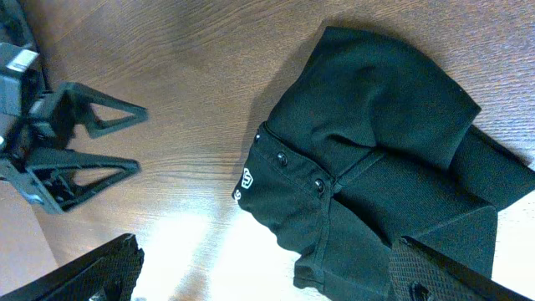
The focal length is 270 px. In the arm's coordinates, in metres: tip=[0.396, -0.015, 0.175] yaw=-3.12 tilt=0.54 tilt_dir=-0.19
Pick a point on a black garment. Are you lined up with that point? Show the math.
Black garment: at (374, 168)
Spot straight below the gripper: (357, 147)
Gap right in the picture ≈ 0.014 m
Gap up in the picture ≈ -0.012 m
Picture right, in the arm's axes = (cos(yaw), sin(yaw)) = (cos(-3.12), sin(-3.12)) = (-1.000, -0.022)
Picture up, in the arm's axes = (-sin(yaw), cos(yaw)) = (0.022, -1.000)
Move = gap right × picture right + gap up × picture up = 0.014 × (-1.000, -0.022) + (-0.012) × (0.022, -1.000) = (-0.014, 0.012) m
Goal = tip + move = (0.396, -0.015) + (-0.014, 0.012) = (0.382, -0.003) m
Length of the move = √((-0.014)² + 0.012²) = 0.018 m
Lined up (within 0.02 m)? 0.018 < 0.02, so yes
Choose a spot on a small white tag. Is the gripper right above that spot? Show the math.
Small white tag: at (27, 55)
Spot straight below the gripper: (357, 147)
Gap right in the picture ≈ -0.230 m
Gap up in the picture ≈ 0.066 m
Picture right, in the arm's axes = (cos(yaw), sin(yaw)) = (cos(-3.12), sin(-3.12)) = (-1.000, -0.022)
Picture up, in the arm's axes = (-sin(yaw), cos(yaw)) = (0.022, -1.000)
Move = gap right × picture right + gap up × picture up = -0.230 × (-1.000, -0.022) + 0.066 × (0.022, -1.000) = (0.231, -0.061) m
Goal = tip + move = (0.396, -0.015) + (0.231, -0.061) = (0.627, -0.076) m
Length of the move = √(0.231² + (-0.061)²) = 0.239 m
Lined up (within 0.02 m)? 0.239 ≥ 0.02, so no
